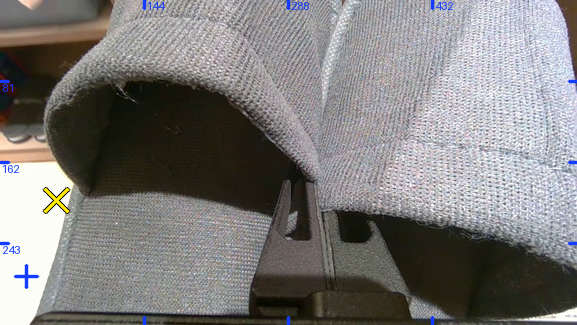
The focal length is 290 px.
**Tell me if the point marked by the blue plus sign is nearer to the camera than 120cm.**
Yes

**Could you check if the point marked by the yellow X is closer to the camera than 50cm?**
No

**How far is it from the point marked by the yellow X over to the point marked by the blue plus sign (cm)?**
21.2cm

